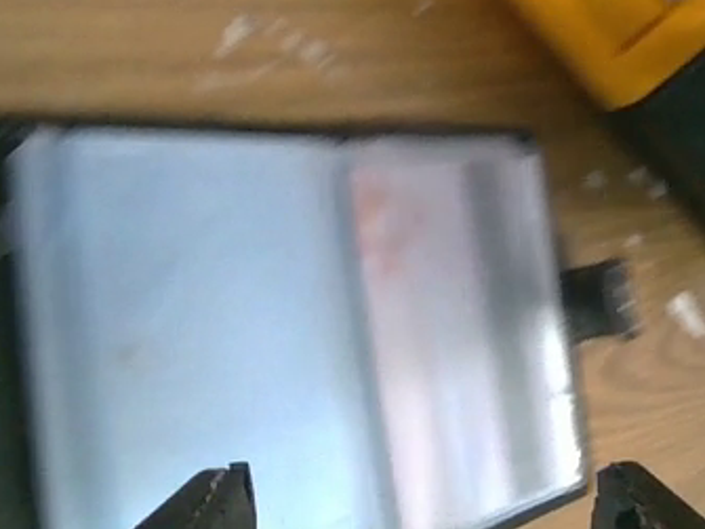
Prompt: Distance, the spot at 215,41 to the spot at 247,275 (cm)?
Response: 5 cm

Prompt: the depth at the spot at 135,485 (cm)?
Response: 15 cm

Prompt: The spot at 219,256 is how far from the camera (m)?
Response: 0.16 m

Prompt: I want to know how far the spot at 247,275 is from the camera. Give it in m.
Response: 0.17 m

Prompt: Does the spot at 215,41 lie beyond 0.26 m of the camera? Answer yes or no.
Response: no

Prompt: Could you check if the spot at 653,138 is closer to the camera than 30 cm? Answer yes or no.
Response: yes

